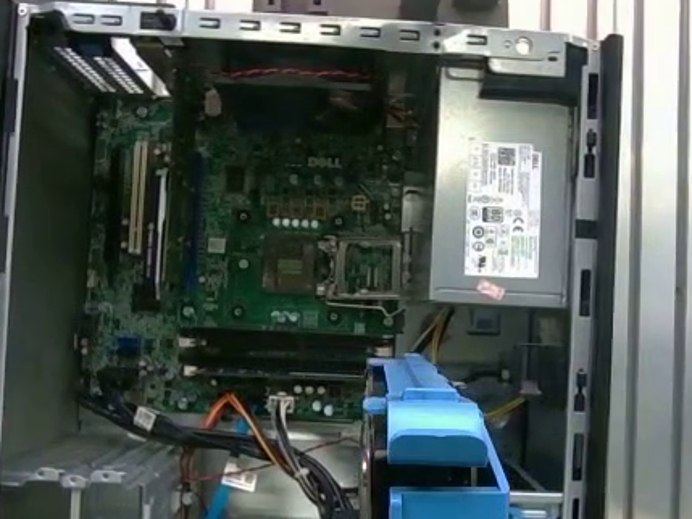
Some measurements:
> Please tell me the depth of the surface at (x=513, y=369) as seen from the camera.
The camera sees the surface at (x=513, y=369) at a depth of 50.5 cm.
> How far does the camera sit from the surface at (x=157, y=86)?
Along the camera's viewing axis, the surface at (x=157, y=86) is 49.5 cm out.
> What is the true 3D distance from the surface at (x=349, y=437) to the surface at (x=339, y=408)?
The distance separating the surface at (x=349, y=437) and the surface at (x=339, y=408) is roughly 2.6 cm.
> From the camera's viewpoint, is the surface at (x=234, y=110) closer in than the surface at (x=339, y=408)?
yes
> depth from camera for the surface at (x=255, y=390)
The surface at (x=255, y=390) appears at a camera distance of 48.8 cm.
